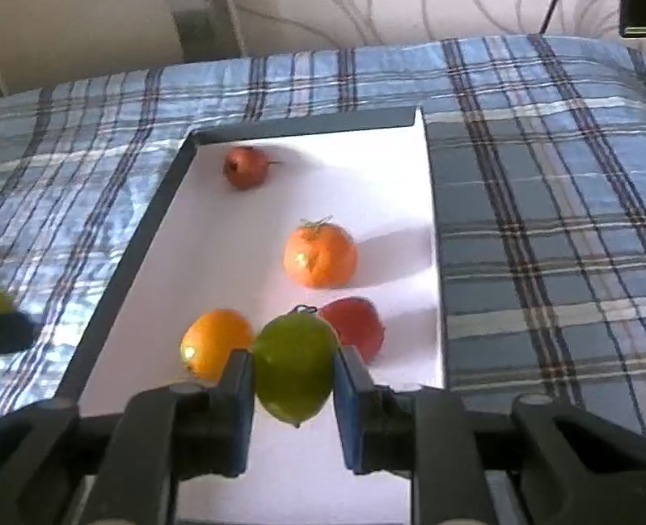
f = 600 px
Prompt: Pixel 103,27 is how far from the camera? (in inches)
Response: 26.1

Prompt: Which is closer: pixel 534,24, pixel 331,430?
Response: pixel 331,430

Prompt: For this image, determine the depth of pixel 35,12. (in inches)
Response: 25.7

Prompt: Between pixel 438,287 and pixel 63,157, which is further from where the shot was taken?
Response: pixel 63,157

Prompt: How far back from the lens is pixel 576,256? (in inches)
Response: 13.1

Prompt: how far is pixel 63,157 from pixel 331,430 in real life
(in inches)
Response: 16.2

